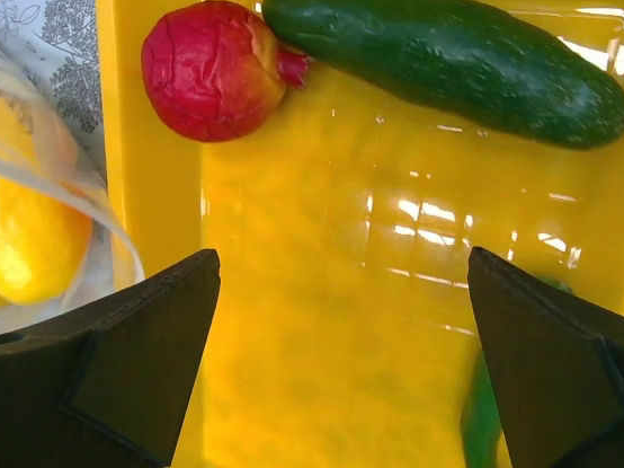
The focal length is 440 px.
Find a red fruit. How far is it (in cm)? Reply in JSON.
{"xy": [212, 68], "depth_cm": 18.6}
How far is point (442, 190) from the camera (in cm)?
23.1
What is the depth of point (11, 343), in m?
0.070
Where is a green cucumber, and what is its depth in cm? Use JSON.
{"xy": [448, 56], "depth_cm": 17.4}
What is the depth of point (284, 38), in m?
0.207
